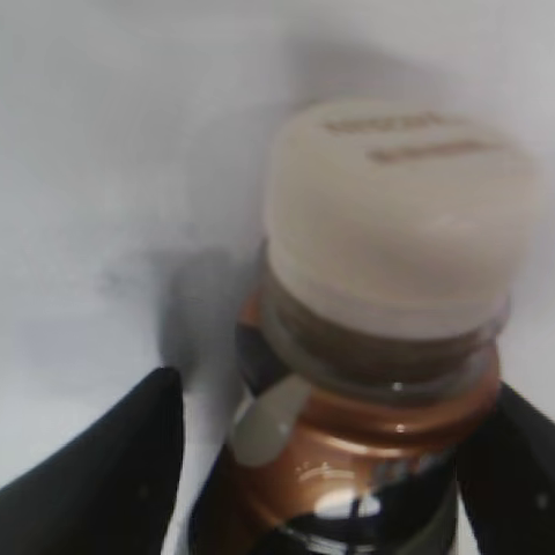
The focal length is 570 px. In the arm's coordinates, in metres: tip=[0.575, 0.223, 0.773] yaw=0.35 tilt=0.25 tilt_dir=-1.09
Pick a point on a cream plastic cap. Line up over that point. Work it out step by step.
Cream plastic cap: at (399, 220)
Spot straight below the gripper: (319, 370)
Offset right in the picture ≈ 0.012 m
Offset up in the picture ≈ 0.050 m
Picture right, in the arm's axes = (cos(yaw), sin(yaw)) = (cos(0.35), sin(0.35)) = (0.939, 0.343)
Picture up, in the arm's axes = (-sin(yaw), cos(yaw)) = (-0.343, 0.939)
Move = offset right × picture right + offset up × picture up = 0.012 × (0.939, 0.343) + 0.050 × (-0.343, 0.939) = (-0.006, 0.051) m
New position = tip + move = (0.575, 0.223) + (-0.006, 0.051) = (0.569, 0.274) m
Distance to move = √((-0.006)² + 0.051²) = 0.051 m
Lined up before the move (within 0.02 m)? 0.051 ≥ 0.02, so no
